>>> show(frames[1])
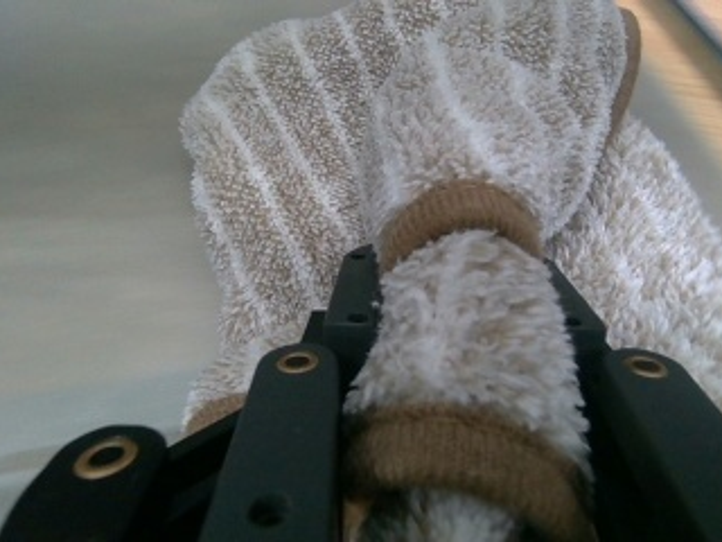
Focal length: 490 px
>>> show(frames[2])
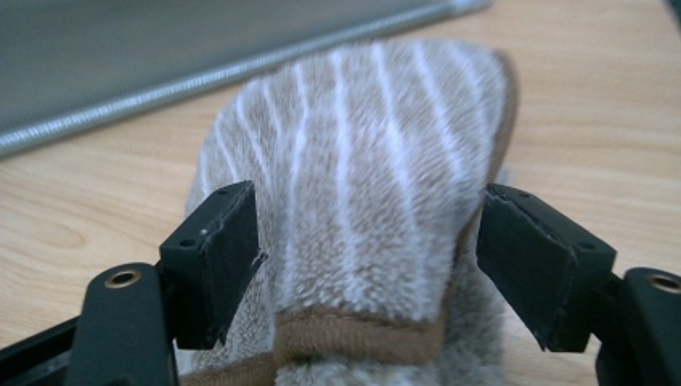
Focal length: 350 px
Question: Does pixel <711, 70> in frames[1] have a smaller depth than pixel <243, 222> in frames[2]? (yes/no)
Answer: No

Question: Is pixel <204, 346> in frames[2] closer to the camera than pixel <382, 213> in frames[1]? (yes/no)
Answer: Yes

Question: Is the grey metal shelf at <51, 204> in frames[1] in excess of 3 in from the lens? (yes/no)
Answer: Yes

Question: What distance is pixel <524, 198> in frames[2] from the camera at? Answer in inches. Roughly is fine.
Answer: ~3 in

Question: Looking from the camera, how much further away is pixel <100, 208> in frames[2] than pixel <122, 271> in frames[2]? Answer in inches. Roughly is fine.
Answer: ~4 in

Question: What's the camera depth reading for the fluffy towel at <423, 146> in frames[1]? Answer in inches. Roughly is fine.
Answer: ~4 in

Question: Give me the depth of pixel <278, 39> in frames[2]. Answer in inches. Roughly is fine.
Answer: ~9 in

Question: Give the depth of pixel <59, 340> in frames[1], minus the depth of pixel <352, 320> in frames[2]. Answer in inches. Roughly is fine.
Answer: 2 in

